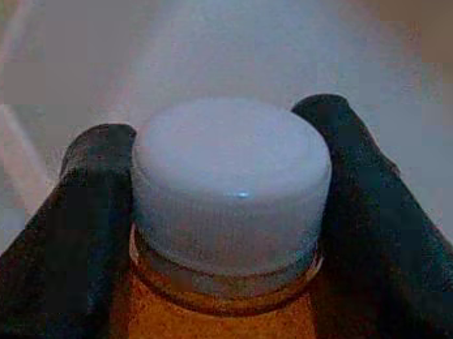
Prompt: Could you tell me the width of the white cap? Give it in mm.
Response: 26 mm.

